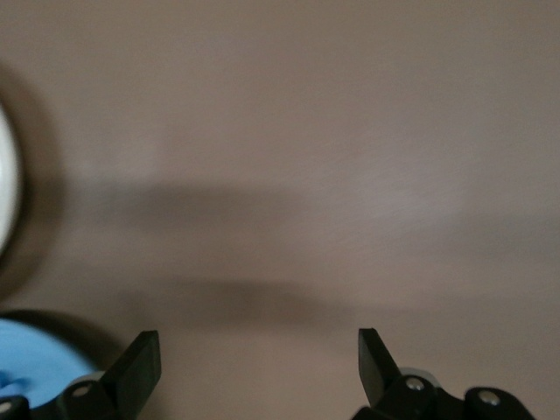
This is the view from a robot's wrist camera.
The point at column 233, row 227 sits 241 millimetres from the camera.
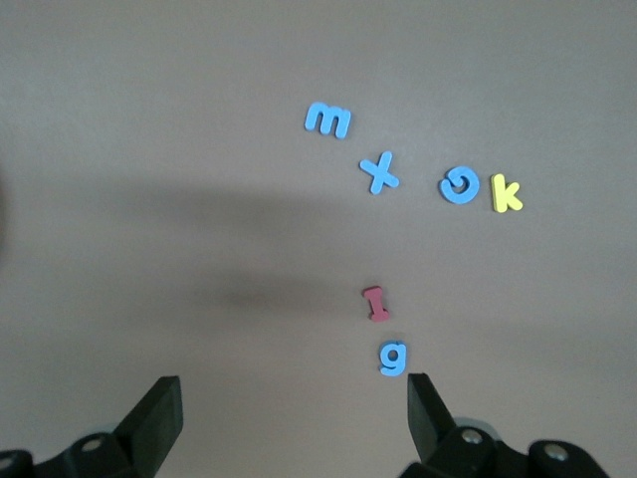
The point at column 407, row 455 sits 384 millimetres from the camera.
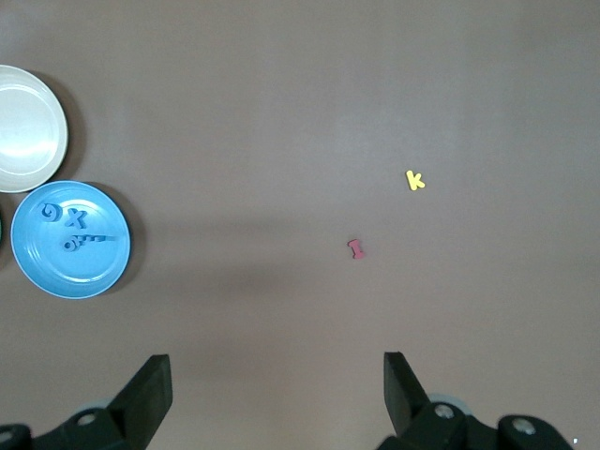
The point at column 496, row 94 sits 576 millimetres from the camera.
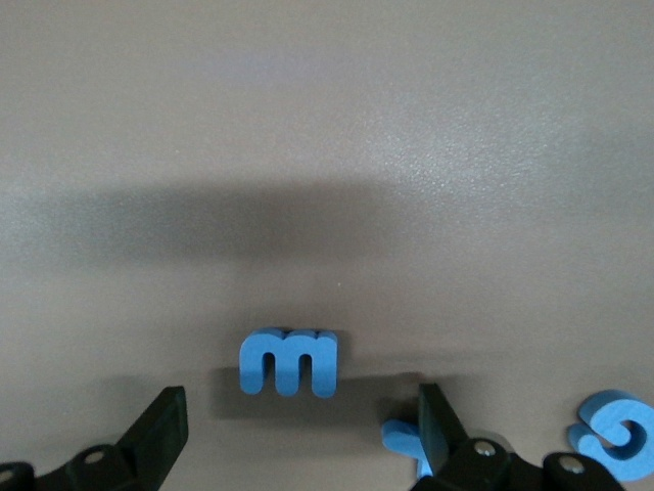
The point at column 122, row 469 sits 99 millimetres from the camera.
